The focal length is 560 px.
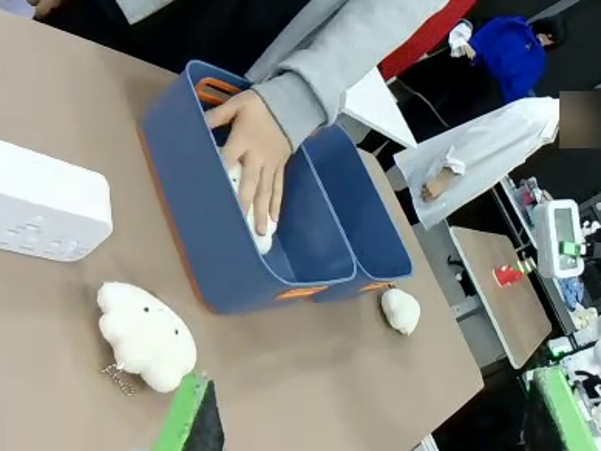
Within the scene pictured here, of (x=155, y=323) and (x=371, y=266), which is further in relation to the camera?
(x=371, y=266)

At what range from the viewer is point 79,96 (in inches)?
22.17

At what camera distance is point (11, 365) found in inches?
14.34

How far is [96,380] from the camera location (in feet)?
1.38

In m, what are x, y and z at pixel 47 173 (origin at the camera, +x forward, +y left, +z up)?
(0.389, 0.190, 0.039)

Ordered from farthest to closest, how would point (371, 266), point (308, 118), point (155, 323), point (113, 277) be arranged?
1. point (371, 266)
2. point (308, 118)
3. point (113, 277)
4. point (155, 323)

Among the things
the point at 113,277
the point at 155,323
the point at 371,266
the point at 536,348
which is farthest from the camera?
the point at 536,348

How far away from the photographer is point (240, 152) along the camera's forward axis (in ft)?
2.04

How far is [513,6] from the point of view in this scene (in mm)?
4129

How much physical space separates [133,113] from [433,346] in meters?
0.68

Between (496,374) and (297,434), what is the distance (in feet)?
5.75

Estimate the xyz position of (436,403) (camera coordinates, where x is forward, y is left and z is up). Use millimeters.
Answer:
(880, -222, -298)

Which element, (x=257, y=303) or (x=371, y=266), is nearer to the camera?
(x=257, y=303)

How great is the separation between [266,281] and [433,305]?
663mm

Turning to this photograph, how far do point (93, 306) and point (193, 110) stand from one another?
8.99 inches

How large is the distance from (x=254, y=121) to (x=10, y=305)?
0.35 m

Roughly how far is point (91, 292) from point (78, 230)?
0.231ft

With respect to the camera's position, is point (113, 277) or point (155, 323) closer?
point (155, 323)

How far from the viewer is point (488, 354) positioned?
212.3 centimetres

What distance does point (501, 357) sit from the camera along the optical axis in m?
2.08

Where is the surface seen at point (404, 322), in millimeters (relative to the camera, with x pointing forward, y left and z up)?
(893, -167, -158)

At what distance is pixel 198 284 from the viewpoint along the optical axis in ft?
1.86

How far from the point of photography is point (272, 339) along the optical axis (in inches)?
24.98
